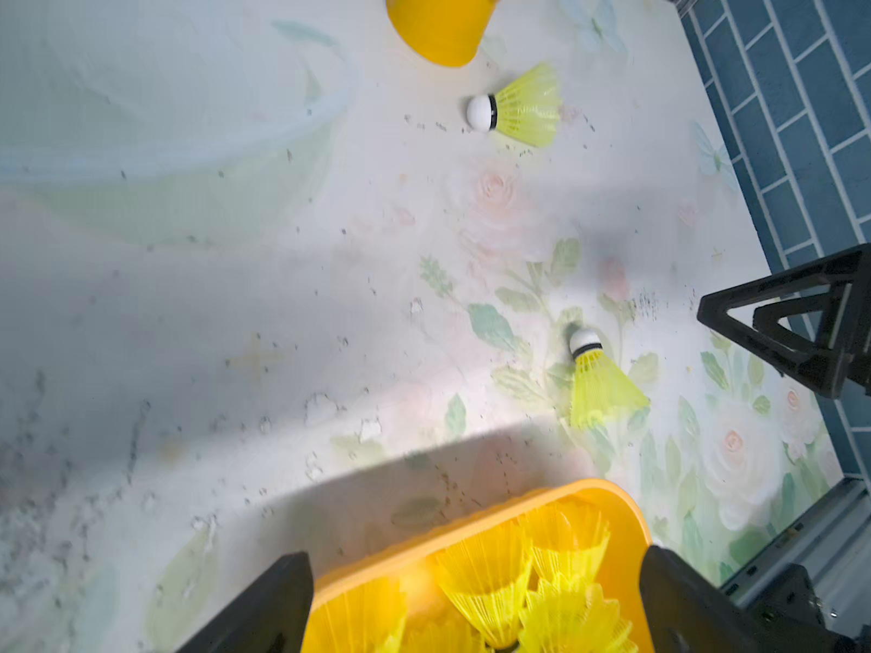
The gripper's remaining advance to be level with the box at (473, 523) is 7.4 cm.
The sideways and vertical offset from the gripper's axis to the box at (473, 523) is 0.1 cm to the left and 8.0 cm down.
